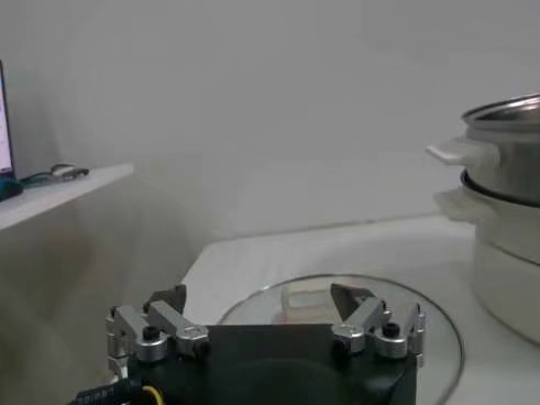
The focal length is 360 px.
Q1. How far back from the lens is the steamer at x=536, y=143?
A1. 31.2 cm

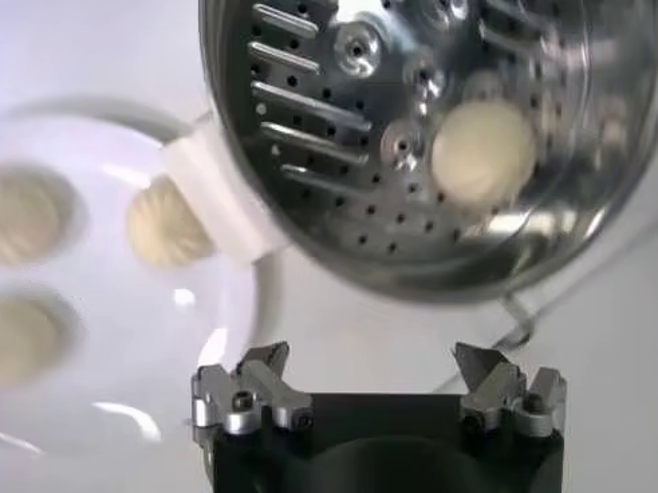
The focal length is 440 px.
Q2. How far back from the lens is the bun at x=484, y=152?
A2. 28.9 cm

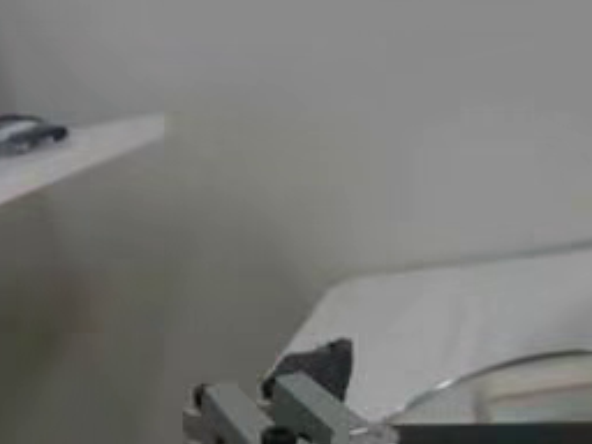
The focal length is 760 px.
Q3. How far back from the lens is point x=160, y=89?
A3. 81.5 cm

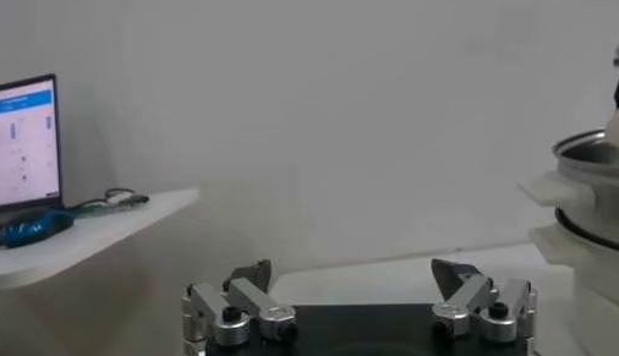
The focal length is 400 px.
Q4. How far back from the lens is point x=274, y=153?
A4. 77.2 cm

